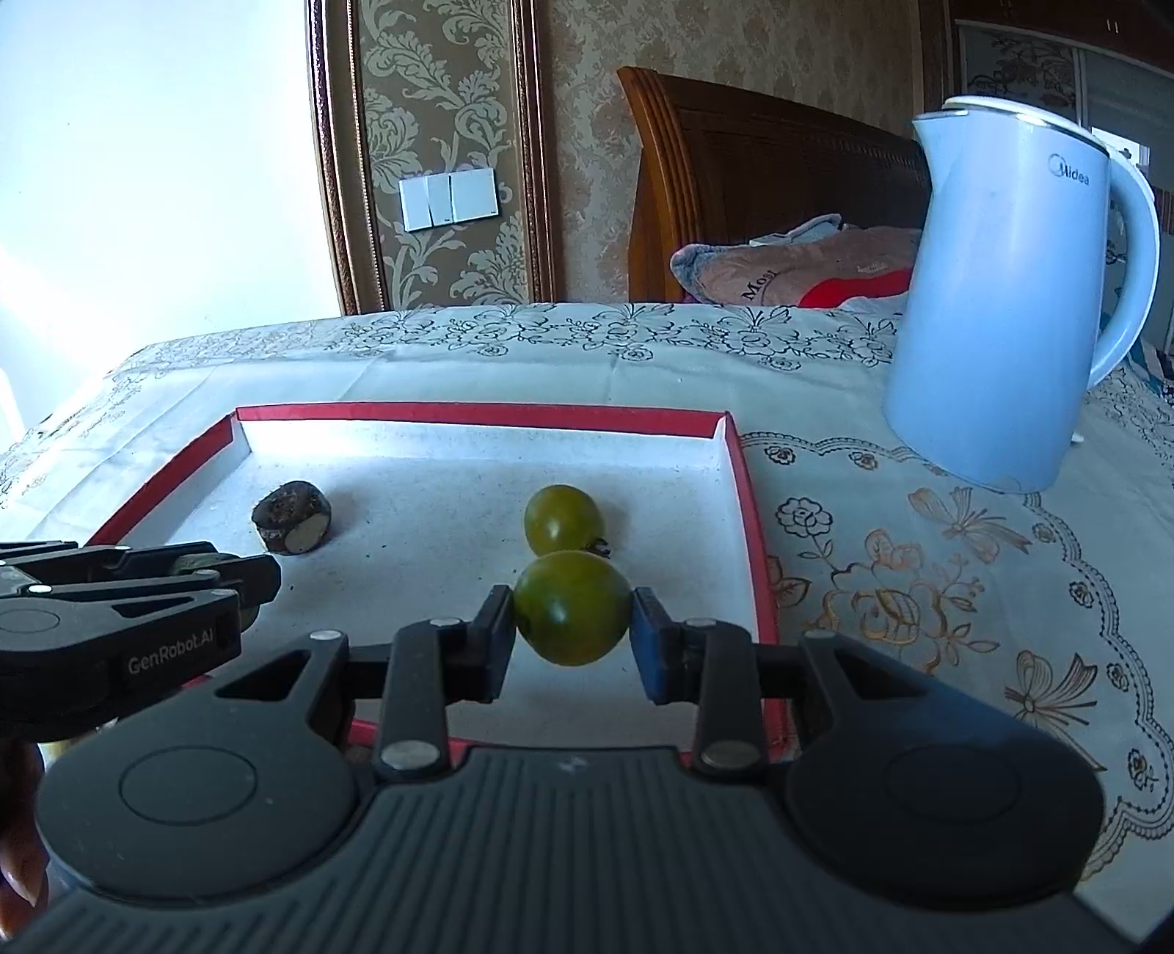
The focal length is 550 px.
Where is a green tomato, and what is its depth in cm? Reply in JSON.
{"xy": [572, 601], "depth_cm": 12.8}
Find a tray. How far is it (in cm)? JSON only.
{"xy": [425, 488], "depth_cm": 28.9}
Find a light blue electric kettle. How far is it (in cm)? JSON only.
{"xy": [996, 359], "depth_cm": 24.3}
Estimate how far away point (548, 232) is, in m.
0.985
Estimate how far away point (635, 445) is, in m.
0.291
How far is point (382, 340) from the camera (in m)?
0.504
